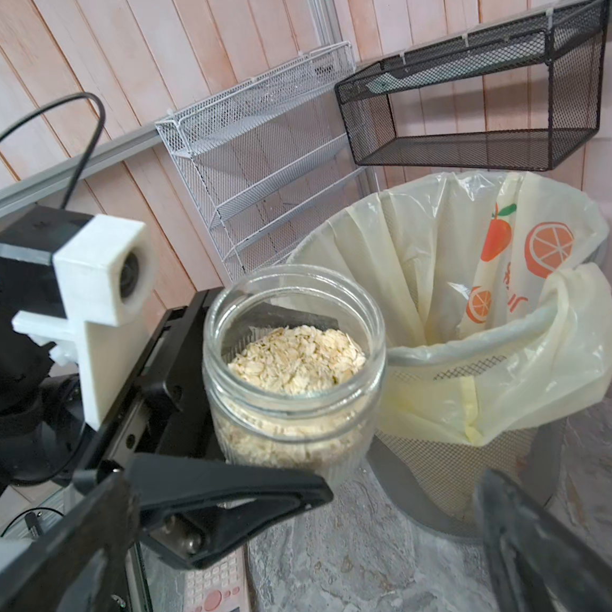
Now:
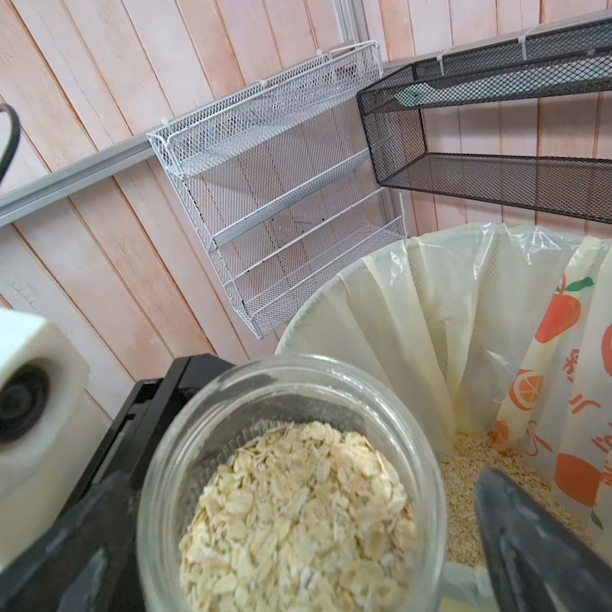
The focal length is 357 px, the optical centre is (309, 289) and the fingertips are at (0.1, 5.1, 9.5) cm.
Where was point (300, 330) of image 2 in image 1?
[298, 262]
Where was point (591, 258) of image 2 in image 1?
[513, 187]
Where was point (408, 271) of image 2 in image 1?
[382, 217]
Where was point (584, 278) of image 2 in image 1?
[510, 204]
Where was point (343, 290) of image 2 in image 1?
[331, 233]
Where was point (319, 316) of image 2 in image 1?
[313, 253]
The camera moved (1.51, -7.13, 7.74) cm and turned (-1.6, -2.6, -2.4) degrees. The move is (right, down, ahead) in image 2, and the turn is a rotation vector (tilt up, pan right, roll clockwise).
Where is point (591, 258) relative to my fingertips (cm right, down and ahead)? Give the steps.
Same point in image 1: (513, 187)
Lens distortion: small, but non-square pixels can throw off triangulation
Depth ≈ 25.6 cm
Right of the camera ≈ 20.4 cm
Down from the camera ≈ -2.1 cm
From the fingertips = (right, down, depth) − fingertips = (20.4, -2.1, 25.6) − (0.1, 5.1, 9.5) = (20.3, -7.2, 16.1) cm
Would the fingertips close on that exact spot? no
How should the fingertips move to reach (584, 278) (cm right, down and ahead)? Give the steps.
Same point in image 1: (510, 204)
Lens distortion: small, but non-square pixels can throw off triangulation
Depth ≈ 26.0 cm
Right of the camera = (x − centre x) × depth ÷ focal length = (584 − 309) × 26.0 ÷ 357 = 20.0 cm
Down from the camera = (y − centre y) × depth ÷ focal length = (278 − 289) × 26.0 ÷ 357 = -0.8 cm
From the fingertips = (right, down, depth) − fingertips = (20.0, -0.8, 26.0) − (0.1, 5.1, 9.5) = (19.9, -5.9, 16.5) cm
Would the fingertips close on that exact spot? no
